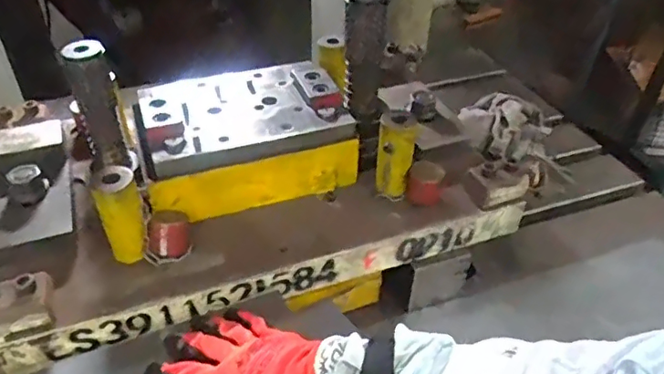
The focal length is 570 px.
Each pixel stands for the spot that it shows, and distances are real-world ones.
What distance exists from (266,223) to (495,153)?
0.44 m

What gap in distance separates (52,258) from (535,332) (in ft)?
1.82

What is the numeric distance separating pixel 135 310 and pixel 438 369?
0.30 m

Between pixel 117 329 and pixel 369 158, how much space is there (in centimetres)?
34.4

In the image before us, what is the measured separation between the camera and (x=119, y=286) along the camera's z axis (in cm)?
55.1

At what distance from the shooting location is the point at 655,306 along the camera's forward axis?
2.375 feet

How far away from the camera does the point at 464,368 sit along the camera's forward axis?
380mm

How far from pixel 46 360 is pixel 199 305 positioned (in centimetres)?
14.6

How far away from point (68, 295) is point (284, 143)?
0.865 ft

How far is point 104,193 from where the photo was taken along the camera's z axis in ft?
1.74

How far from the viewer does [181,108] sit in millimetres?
633

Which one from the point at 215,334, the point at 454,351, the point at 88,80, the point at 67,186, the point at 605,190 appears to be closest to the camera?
the point at 454,351

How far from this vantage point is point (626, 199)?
34.69 inches

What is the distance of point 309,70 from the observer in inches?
27.12

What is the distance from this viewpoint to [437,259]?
65.9 centimetres

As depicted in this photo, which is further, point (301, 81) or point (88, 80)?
point (301, 81)

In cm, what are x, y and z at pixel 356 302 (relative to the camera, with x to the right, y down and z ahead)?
(3.0, 14.3, 69.9)

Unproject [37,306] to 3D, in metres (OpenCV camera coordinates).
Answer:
(-0.260, 0.105, 0.499)

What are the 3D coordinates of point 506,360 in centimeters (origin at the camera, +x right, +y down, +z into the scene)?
(11.5, 11.4, 37.2)

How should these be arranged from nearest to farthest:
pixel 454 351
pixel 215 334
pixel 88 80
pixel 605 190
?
pixel 454 351
pixel 215 334
pixel 88 80
pixel 605 190

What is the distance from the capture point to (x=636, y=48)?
2.22 m

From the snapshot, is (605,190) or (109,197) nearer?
(109,197)

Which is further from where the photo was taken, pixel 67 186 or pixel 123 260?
pixel 67 186
